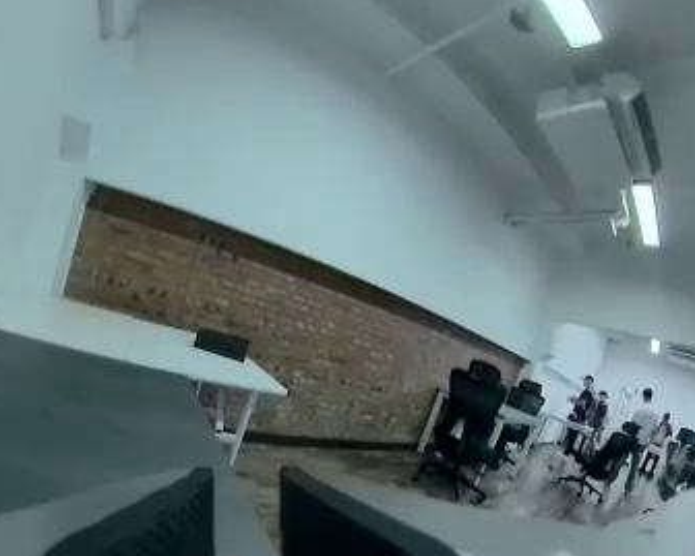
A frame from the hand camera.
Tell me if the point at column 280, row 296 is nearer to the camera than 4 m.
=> yes
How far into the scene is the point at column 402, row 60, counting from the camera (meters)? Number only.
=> 2.13
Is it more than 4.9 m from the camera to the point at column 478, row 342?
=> no
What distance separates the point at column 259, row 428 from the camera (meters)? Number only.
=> 1.93
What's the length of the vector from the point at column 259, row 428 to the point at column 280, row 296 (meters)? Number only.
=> 0.94
